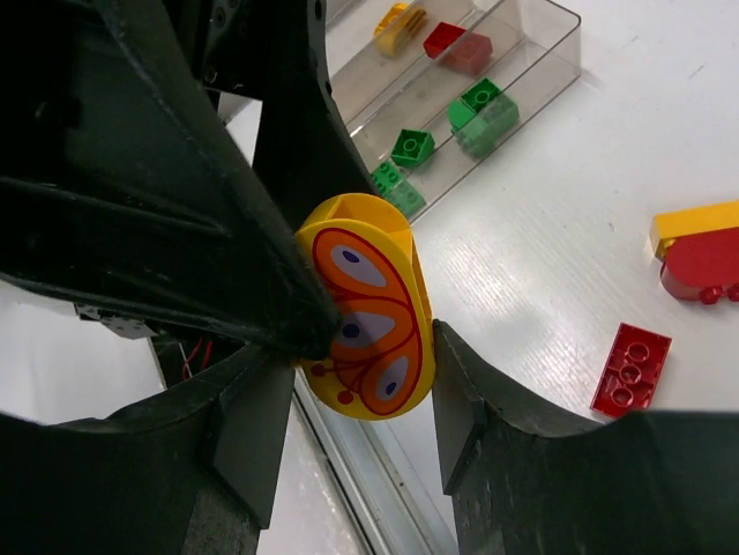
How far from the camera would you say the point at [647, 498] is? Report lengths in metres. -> Its depth is about 0.032 m.
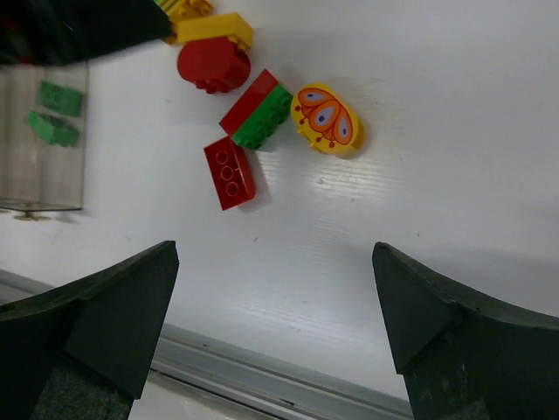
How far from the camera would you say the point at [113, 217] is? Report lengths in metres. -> Its depth is about 0.399 m.
